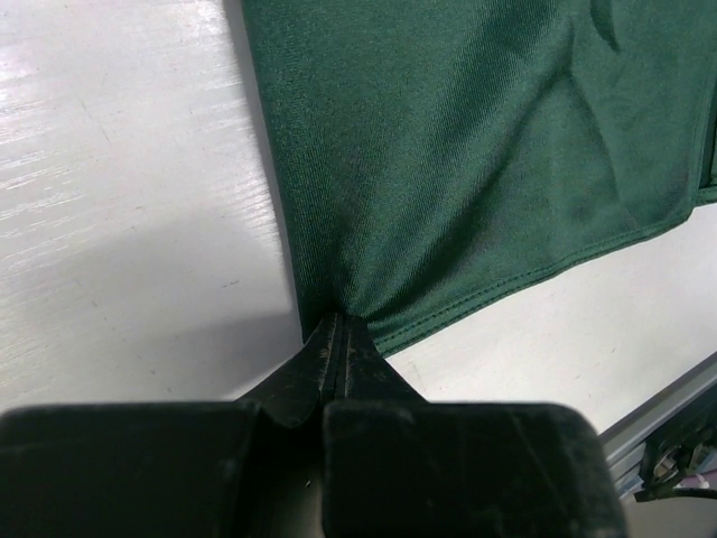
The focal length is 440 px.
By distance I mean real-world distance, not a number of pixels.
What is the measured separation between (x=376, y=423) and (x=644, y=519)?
538 millimetres

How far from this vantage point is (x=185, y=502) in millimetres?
30

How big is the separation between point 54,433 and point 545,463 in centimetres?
3.6

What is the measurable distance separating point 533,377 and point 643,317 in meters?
0.09

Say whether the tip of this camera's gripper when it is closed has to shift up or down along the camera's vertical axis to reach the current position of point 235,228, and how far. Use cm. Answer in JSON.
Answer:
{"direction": "up", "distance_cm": 3.0}

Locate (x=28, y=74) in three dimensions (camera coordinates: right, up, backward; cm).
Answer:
(-6.9, 4.2, -9.0)

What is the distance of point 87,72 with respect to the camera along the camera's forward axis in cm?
9.4

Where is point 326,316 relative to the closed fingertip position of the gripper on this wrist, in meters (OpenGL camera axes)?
(-0.005, 0.003, 0.010)

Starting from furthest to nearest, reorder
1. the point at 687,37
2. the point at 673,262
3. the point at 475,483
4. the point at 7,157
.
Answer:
the point at 673,262 → the point at 687,37 → the point at 7,157 → the point at 475,483

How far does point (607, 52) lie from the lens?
0.539ft

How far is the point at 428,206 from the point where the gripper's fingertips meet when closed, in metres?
0.05

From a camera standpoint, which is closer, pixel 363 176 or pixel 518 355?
pixel 363 176

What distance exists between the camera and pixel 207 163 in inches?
4.46

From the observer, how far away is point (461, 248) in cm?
16.7

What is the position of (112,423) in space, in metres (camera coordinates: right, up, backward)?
(-0.019, -0.011, -0.033)

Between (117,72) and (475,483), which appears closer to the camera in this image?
(475,483)

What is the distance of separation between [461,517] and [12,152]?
0.11 metres

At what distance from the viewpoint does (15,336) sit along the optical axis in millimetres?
108

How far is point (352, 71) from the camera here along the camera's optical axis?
122 millimetres

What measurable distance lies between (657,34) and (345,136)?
141mm

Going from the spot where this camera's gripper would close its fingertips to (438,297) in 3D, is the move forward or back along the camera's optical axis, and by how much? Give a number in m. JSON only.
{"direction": "forward", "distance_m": 0.021}

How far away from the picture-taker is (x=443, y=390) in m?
0.20

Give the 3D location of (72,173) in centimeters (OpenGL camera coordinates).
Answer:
(-6.7, 2.4, -10.0)

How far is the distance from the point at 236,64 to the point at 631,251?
8.46 inches

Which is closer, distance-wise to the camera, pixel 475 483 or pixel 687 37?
pixel 475 483

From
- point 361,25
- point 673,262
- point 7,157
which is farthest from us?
point 673,262

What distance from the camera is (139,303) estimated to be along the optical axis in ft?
0.39
